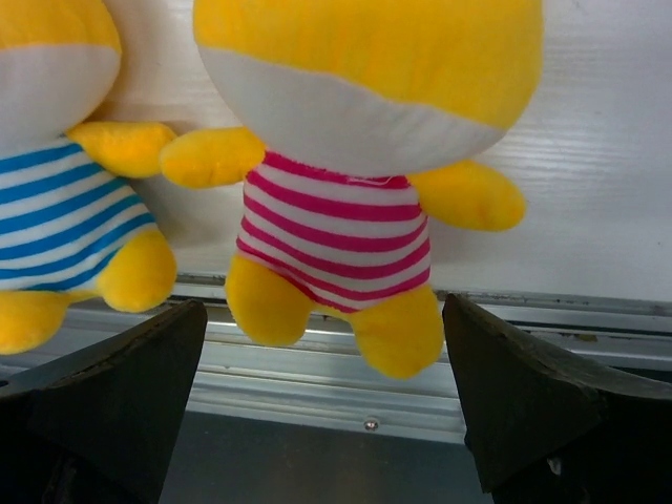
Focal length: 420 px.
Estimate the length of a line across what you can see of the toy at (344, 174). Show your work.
True span ≈ 14.5 cm
Edge pixels: (162, 153), (522, 195)
Apparent span = √((522 − 162)² + (195 − 153)²) = 362 px
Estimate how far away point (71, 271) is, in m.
0.196
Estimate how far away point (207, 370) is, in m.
0.296
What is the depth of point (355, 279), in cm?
16.7
